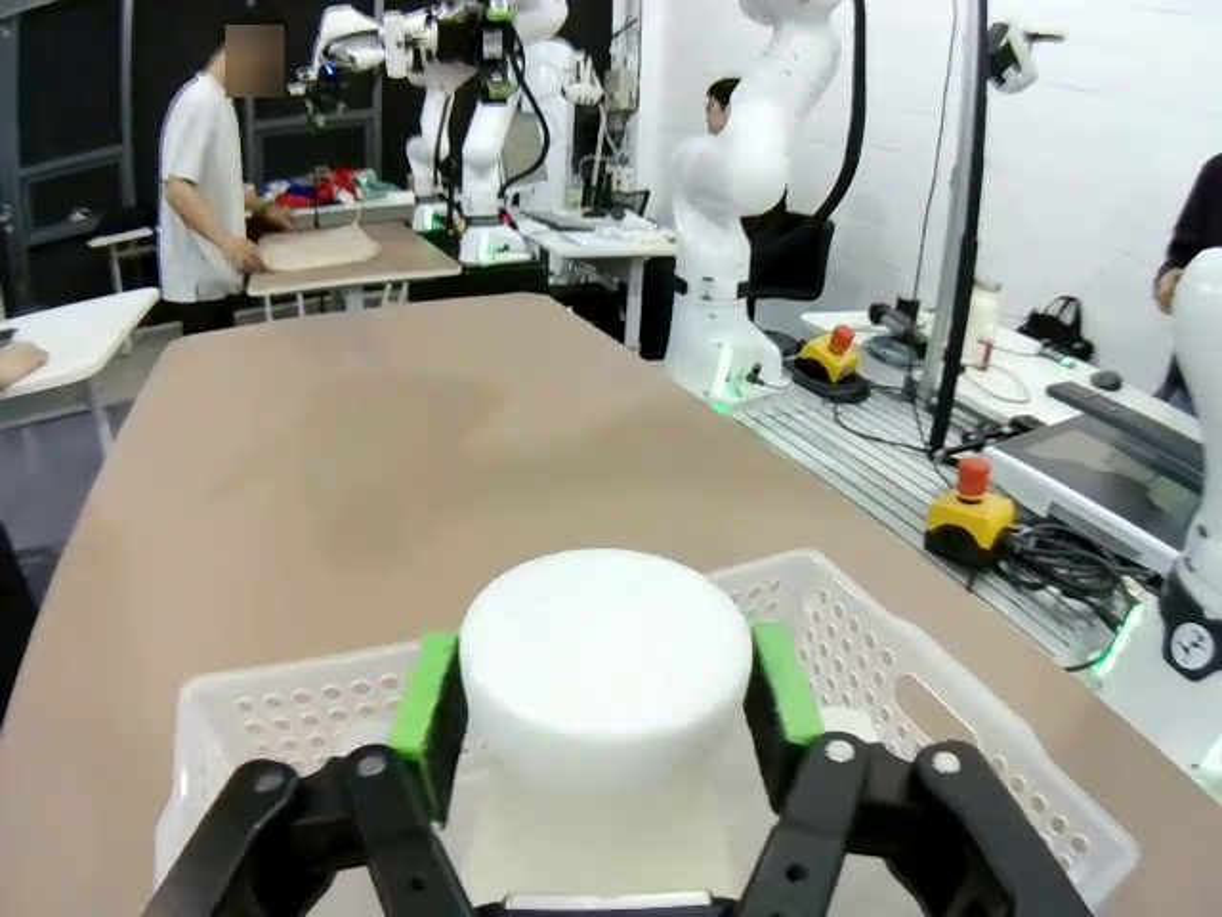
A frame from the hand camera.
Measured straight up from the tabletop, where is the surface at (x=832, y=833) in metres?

around 0.173m

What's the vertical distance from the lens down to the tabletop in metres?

around 0.251m

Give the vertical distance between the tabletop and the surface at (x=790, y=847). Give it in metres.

around 0.173m

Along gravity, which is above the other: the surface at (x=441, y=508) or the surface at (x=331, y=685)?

the surface at (x=331, y=685)

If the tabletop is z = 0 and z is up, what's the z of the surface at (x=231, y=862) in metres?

around 0.169m

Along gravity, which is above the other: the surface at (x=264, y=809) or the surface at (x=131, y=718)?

the surface at (x=264, y=809)

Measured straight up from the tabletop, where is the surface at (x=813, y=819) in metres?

around 0.173m

